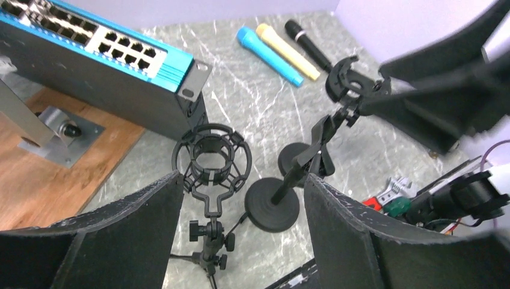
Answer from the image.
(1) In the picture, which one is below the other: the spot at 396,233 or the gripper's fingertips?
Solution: the spot at 396,233
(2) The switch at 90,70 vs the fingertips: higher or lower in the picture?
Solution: higher
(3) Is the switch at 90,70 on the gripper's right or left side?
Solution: left
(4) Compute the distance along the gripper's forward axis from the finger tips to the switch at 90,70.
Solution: about 16.4 centimeters
